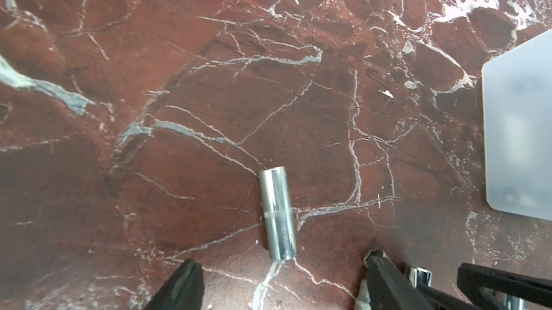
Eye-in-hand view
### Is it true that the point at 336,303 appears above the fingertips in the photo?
no

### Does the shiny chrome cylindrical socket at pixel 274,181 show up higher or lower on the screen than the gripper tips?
higher

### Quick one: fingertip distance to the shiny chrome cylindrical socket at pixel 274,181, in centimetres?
roughly 6.0 centimetres

